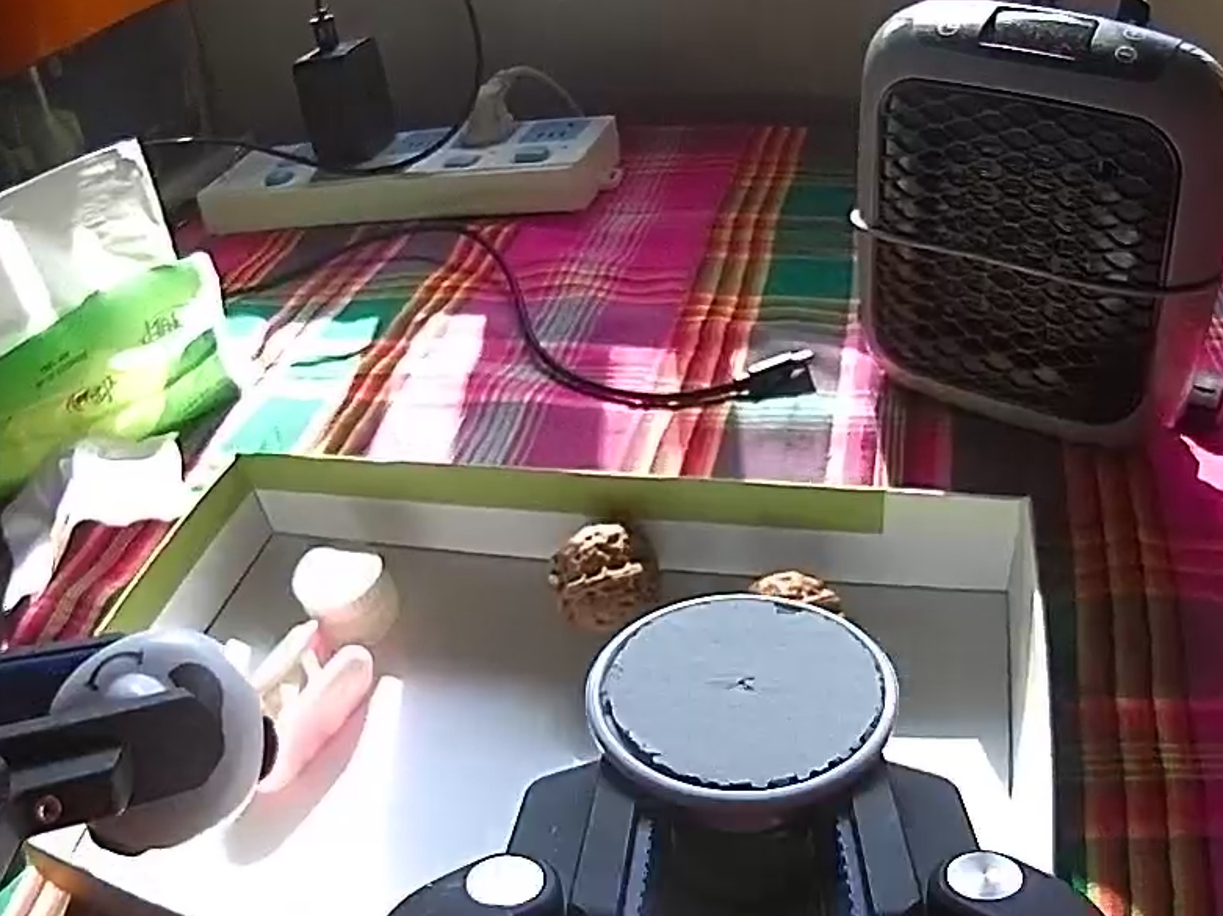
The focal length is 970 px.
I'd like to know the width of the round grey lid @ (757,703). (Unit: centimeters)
approximately 3.3 centimeters

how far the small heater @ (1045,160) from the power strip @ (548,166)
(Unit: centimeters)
approximately 28.7 centimeters

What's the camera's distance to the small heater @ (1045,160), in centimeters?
approximately 25.2 centimeters

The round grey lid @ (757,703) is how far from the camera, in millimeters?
approximately 100 millimeters

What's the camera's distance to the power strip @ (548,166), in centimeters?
approximately 46.7 centimeters

